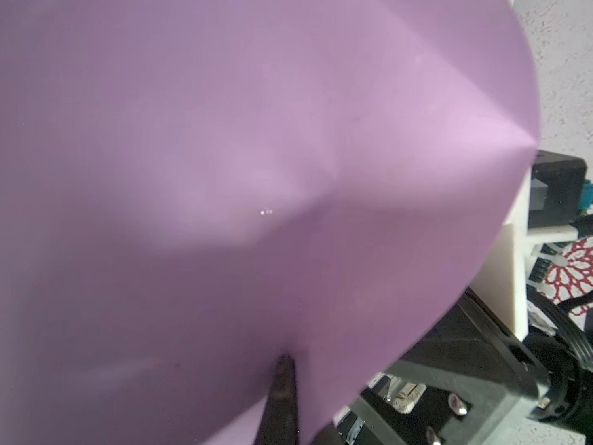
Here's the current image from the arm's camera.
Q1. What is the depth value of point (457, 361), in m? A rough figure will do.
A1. Maybe 0.11 m.

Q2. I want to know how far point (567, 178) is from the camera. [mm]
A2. Around 104 mm.

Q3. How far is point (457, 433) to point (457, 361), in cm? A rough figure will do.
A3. Around 3 cm, point to point.

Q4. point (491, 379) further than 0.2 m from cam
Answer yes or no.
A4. No

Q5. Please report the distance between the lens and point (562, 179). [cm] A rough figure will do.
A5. Somewhere near 10 cm.

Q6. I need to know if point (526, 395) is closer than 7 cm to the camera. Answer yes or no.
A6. No

